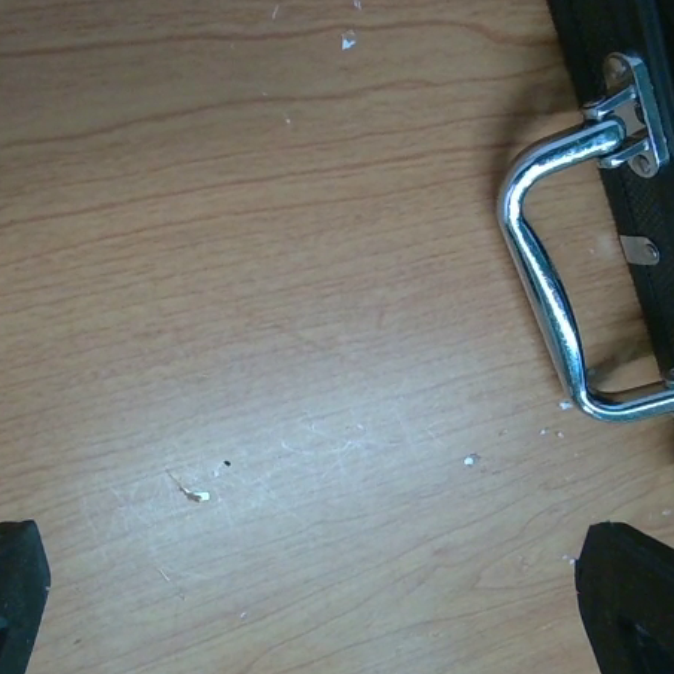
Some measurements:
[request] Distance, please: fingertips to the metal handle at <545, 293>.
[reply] ~5.0 inches
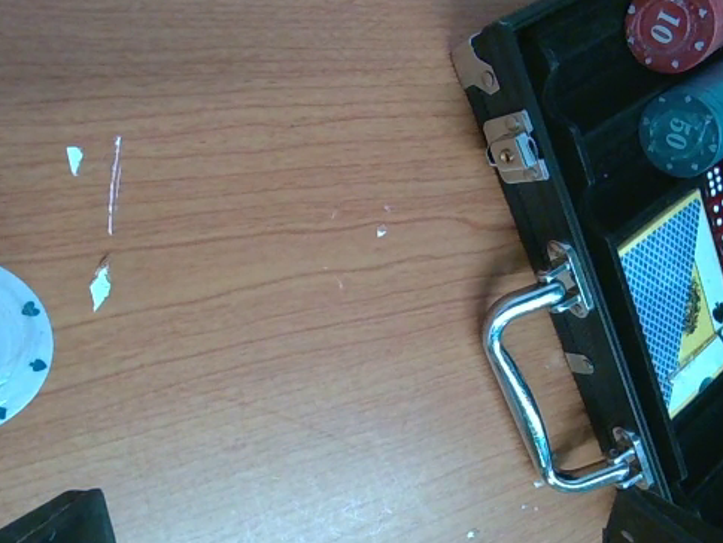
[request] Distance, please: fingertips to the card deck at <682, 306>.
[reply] ~9.2 inches
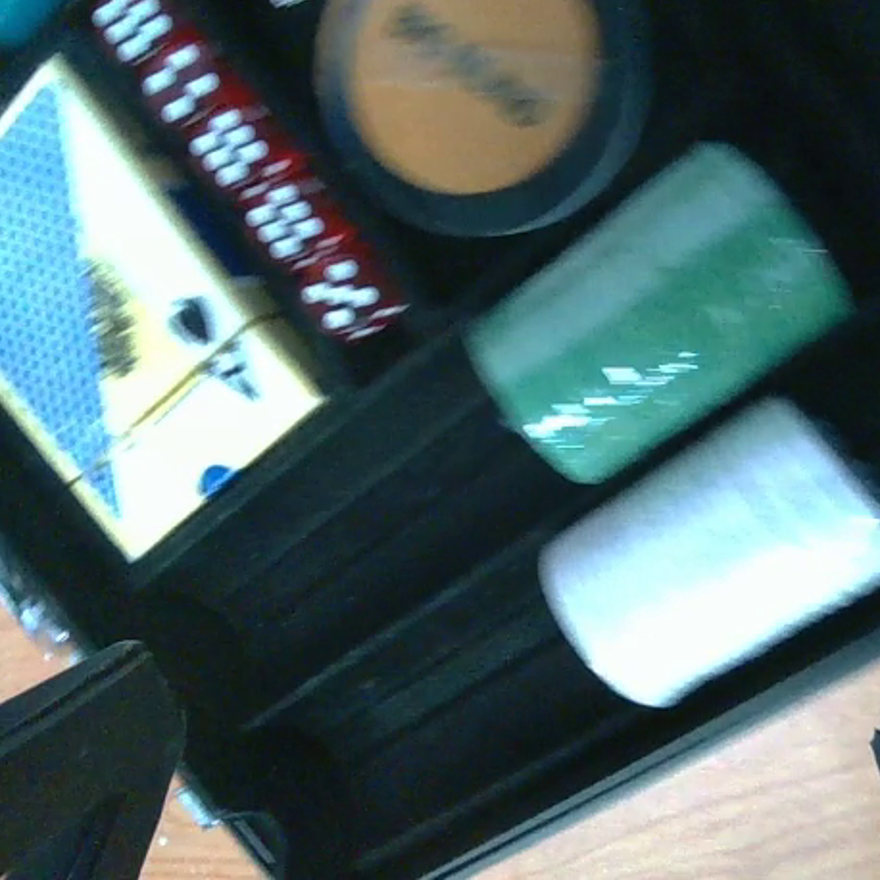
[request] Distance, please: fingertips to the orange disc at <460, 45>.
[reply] ~4.6 inches
